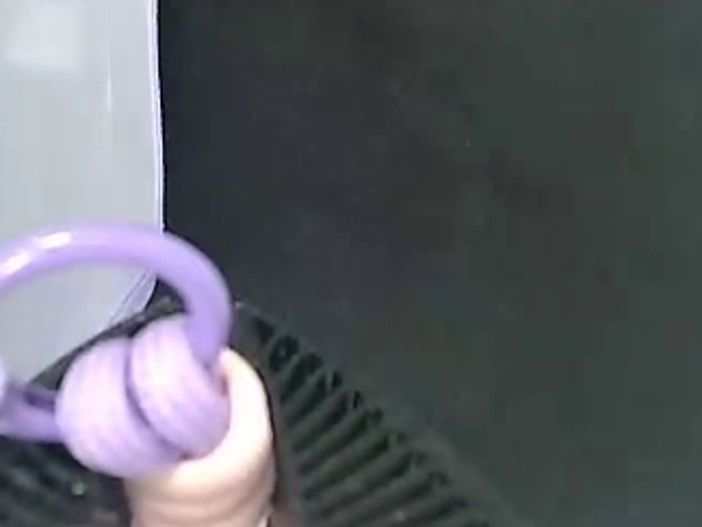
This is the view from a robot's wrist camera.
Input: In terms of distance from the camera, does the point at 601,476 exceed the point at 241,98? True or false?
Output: true
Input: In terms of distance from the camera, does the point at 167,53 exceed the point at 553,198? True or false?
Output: false
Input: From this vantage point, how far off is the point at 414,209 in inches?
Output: 12.4 in
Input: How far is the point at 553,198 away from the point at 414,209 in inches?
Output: 1.9 in
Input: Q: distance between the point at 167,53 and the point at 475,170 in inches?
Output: 4.2 in
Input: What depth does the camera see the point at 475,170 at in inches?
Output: 12.7 in
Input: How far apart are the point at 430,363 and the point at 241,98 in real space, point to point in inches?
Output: 4.1 in
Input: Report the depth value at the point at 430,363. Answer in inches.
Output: 12.7 in
